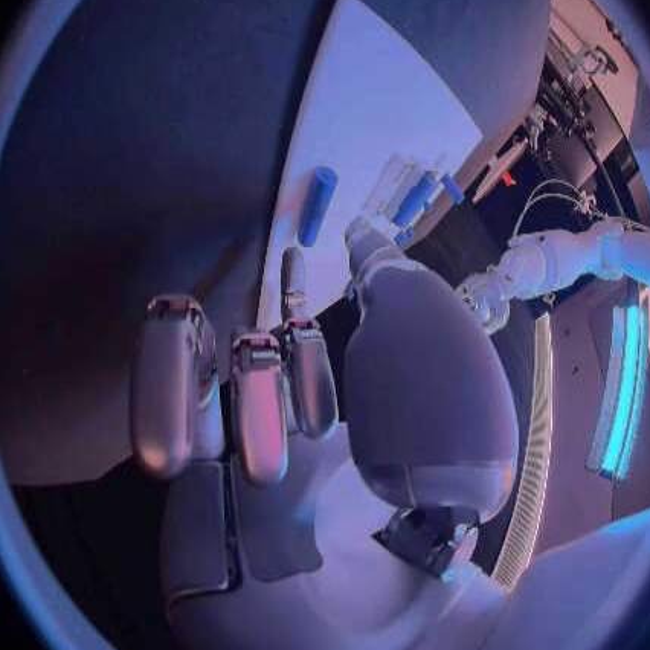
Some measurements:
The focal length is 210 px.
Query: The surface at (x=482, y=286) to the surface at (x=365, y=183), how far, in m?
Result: Just about 0.362 m.
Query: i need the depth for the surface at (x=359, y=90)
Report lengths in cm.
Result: It's 7.9 cm away.
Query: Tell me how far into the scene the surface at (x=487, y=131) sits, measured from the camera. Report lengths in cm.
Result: 22.7 cm.
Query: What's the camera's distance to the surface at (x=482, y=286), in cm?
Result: Its depth is about 35.4 cm.
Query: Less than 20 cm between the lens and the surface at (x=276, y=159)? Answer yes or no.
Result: Yes
